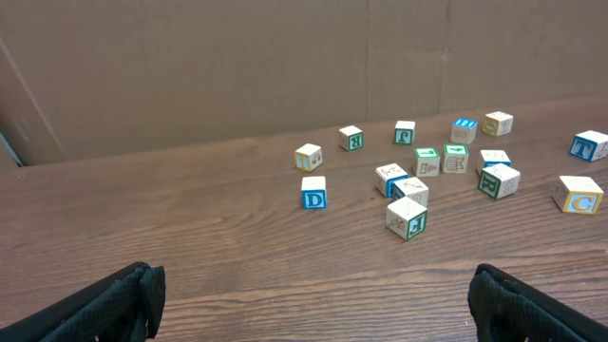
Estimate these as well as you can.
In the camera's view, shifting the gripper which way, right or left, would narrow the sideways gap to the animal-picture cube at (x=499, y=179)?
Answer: Right.
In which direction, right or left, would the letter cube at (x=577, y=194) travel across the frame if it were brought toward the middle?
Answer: Left.
